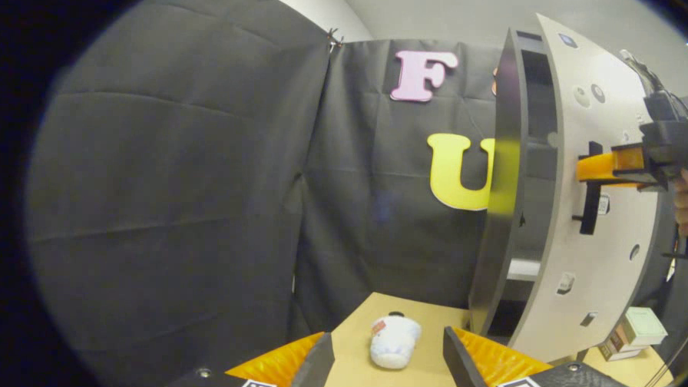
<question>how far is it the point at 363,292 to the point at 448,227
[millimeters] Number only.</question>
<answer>480</answer>
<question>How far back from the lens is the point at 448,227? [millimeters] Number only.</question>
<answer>846</answer>
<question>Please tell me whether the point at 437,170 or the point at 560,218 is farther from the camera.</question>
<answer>point at 437,170</answer>
